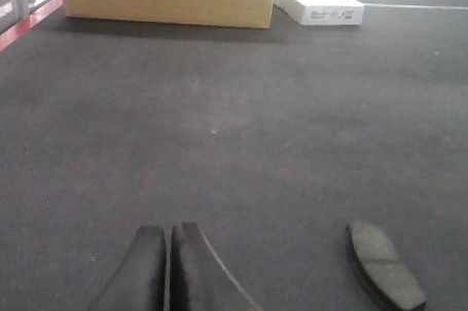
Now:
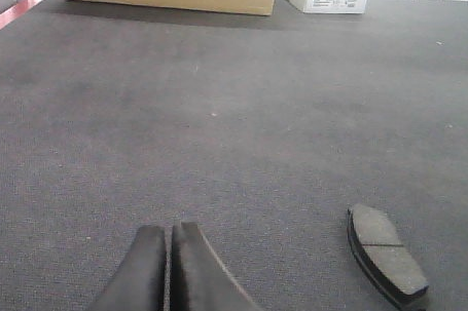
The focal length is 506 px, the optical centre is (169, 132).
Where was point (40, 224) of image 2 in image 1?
[45, 246]
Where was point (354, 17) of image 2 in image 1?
[351, 29]
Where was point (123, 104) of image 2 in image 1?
[125, 122]
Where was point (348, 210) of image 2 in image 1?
[346, 226]
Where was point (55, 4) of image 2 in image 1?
[56, 22]
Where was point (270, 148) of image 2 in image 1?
[269, 164]
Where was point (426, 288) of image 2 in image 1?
[424, 304]
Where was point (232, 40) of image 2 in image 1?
[232, 55]
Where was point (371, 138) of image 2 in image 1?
[369, 151]
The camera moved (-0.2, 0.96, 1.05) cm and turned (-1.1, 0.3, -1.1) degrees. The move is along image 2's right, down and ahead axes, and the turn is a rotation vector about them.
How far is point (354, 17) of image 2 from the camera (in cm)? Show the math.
Same point in image 1: (351, 29)
Lens distortion: small
Corrected for the turn = (351, 29) rotated by (1.1, -0.3, 1.1) degrees = (351, 23)
Shift in y = 23 - 17 = 6 px, too small to triangulate
Depth ≈ 112.1 cm
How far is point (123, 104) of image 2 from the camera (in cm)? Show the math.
Same point in image 1: (125, 122)
Lens distortion: small
Corrected for the turn = (125, 122) rotated by (1.1, -0.3, 1.1) degrees = (123, 111)
Shift in y = 111 - 104 = 7 px, too small to triangulate
Depth ≈ 62.2 cm
